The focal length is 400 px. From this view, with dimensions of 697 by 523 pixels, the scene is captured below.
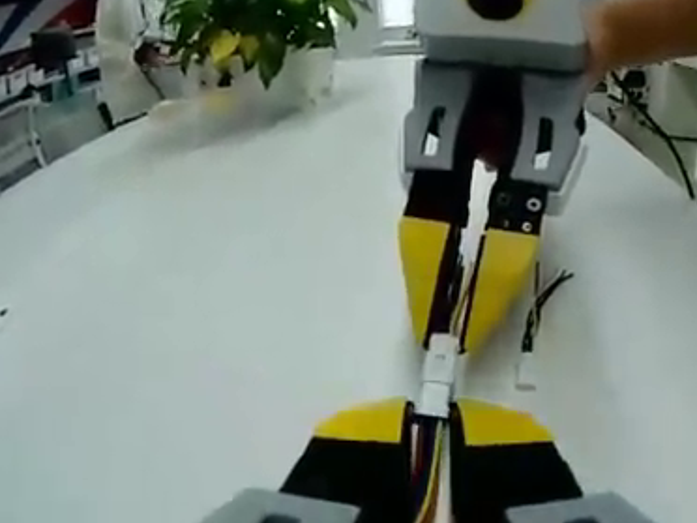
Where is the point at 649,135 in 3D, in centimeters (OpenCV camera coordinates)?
(261.3, -107.6, 261.7)

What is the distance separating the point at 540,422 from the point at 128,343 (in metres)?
0.222

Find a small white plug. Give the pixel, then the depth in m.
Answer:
[525,373], 0.155 m

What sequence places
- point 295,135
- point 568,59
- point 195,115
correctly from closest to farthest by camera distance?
point 568,59 → point 295,135 → point 195,115

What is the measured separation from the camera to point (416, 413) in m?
0.120

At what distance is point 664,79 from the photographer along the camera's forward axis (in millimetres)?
2320

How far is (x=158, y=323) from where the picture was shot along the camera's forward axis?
8.85 inches

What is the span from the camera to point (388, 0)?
4.707 metres

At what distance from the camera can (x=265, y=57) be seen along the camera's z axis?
0.561 m

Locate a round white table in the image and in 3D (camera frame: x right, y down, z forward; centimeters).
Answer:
[143,370], at (-11.5, 6.1, 19.2)

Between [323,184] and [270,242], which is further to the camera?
[323,184]

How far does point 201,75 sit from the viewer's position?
697 millimetres

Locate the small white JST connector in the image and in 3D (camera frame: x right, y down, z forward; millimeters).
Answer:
[437,372], at (30, 39, 133)

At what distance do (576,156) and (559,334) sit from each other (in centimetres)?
8.7

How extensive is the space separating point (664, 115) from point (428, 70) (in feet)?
12.124

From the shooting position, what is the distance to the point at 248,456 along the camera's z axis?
0.475ft

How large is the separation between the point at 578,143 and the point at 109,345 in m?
0.276

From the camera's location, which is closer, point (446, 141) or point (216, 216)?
point (446, 141)

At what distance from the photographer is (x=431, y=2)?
132mm

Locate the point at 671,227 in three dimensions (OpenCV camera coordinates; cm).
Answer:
(23.9, -1.9, 22.3)

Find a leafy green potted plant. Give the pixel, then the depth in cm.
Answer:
(252,14), 53.2 cm
